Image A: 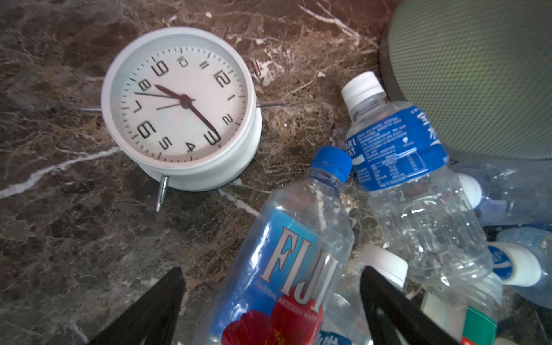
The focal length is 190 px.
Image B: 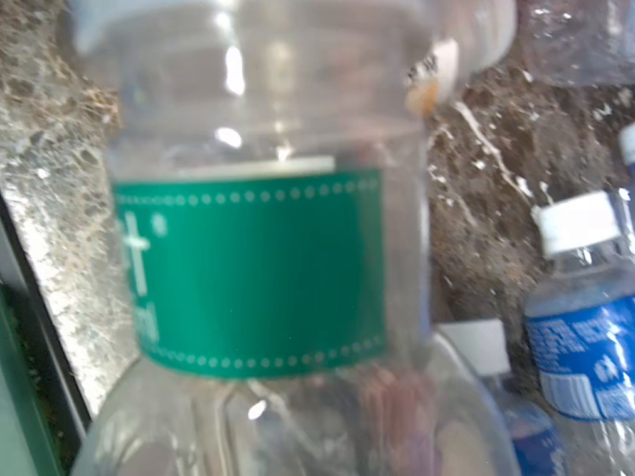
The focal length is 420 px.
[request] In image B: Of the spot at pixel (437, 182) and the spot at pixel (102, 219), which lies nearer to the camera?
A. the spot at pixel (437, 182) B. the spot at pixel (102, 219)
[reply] B.
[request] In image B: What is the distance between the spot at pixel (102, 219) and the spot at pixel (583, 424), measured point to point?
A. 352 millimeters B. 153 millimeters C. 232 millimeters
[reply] C.
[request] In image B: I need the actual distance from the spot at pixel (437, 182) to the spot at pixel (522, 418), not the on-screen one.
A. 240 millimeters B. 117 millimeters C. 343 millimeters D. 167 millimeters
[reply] B.
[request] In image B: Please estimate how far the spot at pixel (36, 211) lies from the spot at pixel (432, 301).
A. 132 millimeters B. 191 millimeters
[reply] B.
